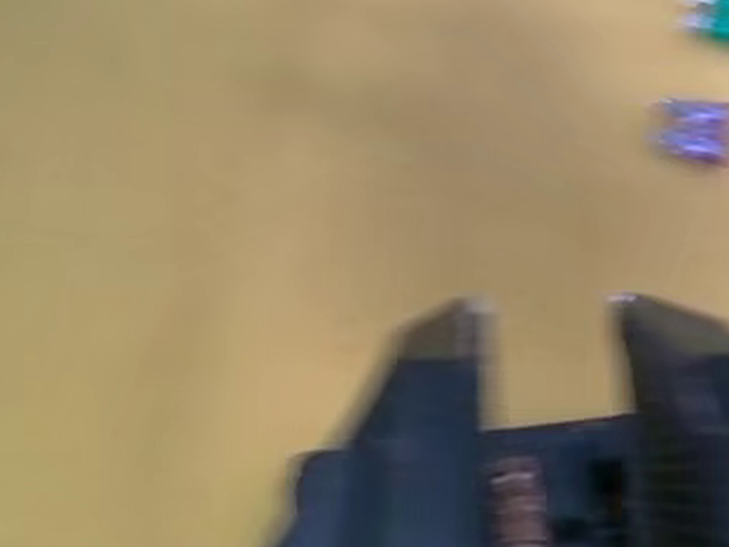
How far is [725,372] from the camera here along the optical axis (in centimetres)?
7.7

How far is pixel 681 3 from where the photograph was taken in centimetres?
24.4

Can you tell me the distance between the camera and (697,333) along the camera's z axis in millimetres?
85

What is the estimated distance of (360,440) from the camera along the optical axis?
7.4 cm

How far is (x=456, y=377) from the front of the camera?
0.078m

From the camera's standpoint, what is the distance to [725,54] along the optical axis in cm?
23.6

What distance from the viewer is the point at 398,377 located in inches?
3.17

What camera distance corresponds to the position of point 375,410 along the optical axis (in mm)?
77

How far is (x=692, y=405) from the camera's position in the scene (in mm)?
73
